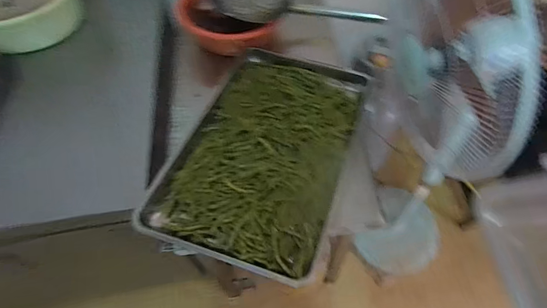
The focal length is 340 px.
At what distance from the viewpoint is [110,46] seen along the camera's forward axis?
964 mm

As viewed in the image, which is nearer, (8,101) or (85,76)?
(8,101)

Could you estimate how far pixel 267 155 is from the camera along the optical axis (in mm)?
781

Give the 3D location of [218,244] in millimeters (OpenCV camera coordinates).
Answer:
(-102, 173, 681)

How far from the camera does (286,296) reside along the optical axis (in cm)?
127.5

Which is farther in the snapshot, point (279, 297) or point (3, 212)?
point (279, 297)

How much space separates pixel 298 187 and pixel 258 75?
0.32m

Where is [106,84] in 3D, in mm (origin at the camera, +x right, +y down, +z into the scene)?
(-436, -186, 977)

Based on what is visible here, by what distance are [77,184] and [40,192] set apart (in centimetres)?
7.9

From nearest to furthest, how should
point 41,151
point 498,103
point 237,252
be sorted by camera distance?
point 498,103
point 237,252
point 41,151

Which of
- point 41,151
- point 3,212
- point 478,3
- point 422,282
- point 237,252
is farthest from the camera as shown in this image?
point 422,282

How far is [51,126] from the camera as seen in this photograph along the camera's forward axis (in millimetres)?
893

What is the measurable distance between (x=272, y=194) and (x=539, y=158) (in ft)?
2.60

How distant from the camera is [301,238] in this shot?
2.206 feet

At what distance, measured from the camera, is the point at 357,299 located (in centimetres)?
123.2

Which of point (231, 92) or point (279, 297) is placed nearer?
point (231, 92)

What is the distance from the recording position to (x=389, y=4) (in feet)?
3.27

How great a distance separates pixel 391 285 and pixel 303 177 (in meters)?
0.75

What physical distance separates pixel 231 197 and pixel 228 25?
43.4 centimetres

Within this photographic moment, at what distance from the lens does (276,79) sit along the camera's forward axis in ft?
2.86

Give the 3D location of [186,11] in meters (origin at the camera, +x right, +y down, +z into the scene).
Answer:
(-0.198, -0.333, 0.832)

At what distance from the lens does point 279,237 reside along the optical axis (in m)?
0.67

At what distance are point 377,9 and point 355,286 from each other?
0.96m
